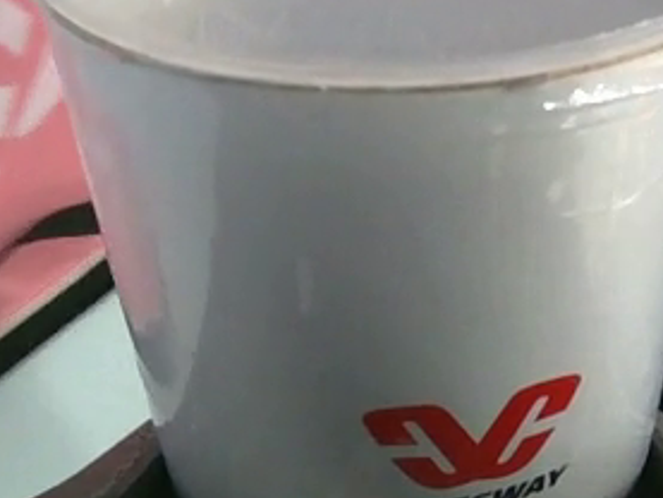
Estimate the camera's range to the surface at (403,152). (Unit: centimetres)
approx. 7.2 cm

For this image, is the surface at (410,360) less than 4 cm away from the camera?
no

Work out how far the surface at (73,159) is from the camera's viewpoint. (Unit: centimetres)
approx. 49.1 cm

